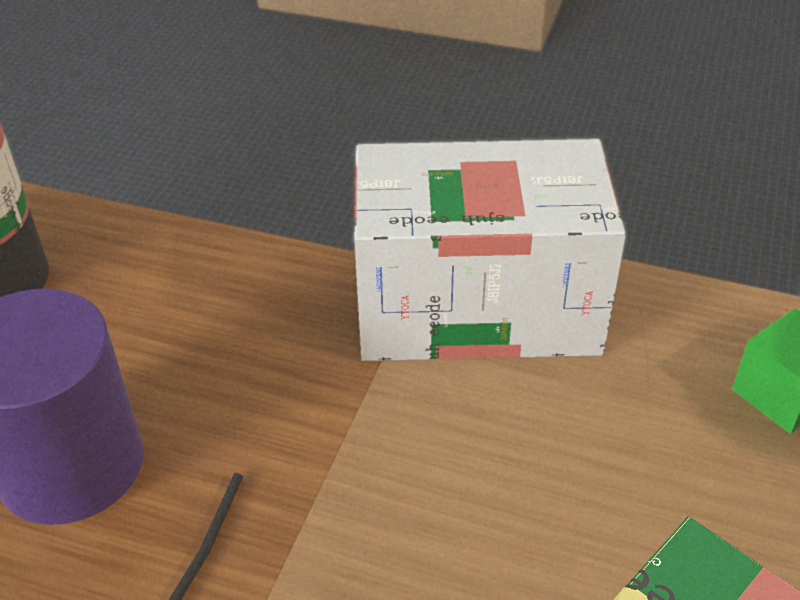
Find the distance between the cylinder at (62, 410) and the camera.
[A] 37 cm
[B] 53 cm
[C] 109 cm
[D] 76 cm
[A] 37 cm
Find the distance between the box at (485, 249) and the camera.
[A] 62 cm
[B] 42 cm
[B] 42 cm
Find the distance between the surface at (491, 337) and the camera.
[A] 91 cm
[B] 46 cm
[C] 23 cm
[B] 46 cm
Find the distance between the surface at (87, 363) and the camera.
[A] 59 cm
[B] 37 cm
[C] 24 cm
[B] 37 cm
